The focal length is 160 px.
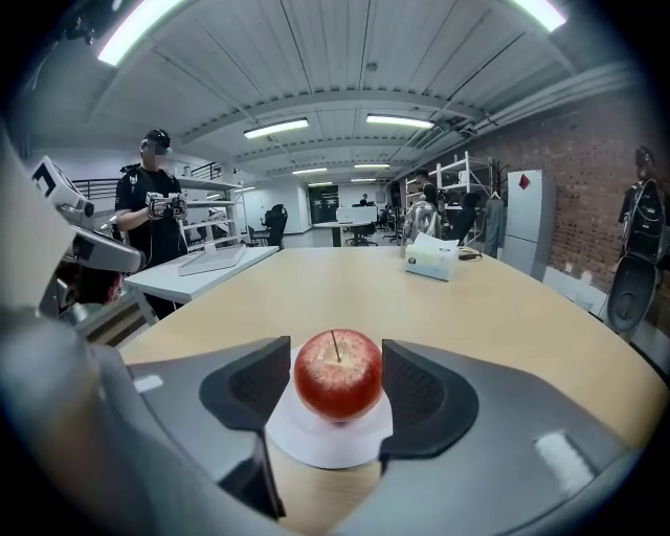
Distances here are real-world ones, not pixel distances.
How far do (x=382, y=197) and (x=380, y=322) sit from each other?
200.45 inches

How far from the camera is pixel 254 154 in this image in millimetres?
3489

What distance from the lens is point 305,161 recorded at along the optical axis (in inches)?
171.45

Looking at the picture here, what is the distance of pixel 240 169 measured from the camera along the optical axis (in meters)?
4.030

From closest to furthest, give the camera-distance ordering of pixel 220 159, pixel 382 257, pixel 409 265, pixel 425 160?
1. pixel 409 265
2. pixel 382 257
3. pixel 220 159
4. pixel 425 160

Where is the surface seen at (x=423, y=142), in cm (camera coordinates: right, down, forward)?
(208.9, -289.1, 296.8)

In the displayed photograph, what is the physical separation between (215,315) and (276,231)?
1.907 meters

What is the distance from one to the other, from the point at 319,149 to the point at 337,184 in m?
1.253

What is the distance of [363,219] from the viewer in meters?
2.390

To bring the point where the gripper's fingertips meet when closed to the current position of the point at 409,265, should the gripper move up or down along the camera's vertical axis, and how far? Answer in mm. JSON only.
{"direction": "up", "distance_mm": 47}

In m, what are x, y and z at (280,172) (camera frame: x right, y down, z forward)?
(-1.763, -2.854, 4.405)

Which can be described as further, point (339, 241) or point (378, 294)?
point (339, 241)

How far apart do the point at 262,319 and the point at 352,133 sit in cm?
427.9

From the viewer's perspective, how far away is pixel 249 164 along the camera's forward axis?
3.910 metres

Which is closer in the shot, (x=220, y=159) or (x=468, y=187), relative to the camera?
(x=468, y=187)

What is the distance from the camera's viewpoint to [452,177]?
9.187ft

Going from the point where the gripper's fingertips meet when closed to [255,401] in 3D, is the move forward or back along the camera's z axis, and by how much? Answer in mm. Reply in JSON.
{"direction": "back", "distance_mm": 48}

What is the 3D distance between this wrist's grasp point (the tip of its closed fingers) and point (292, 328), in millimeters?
166

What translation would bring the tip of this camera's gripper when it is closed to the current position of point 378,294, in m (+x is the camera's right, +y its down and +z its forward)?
(0.099, 0.016, 0.229)

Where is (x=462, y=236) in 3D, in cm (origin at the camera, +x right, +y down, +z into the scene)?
(105.6, -22.8, 111.4)

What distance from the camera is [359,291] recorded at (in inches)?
14.06

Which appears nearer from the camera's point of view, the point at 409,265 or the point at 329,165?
the point at 409,265

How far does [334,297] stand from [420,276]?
0.249 meters

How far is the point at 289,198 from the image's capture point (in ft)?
15.010

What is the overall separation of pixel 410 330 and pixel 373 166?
17.400ft

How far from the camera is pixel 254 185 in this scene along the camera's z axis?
4.503 meters

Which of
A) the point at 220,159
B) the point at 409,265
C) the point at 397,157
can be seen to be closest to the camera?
the point at 409,265
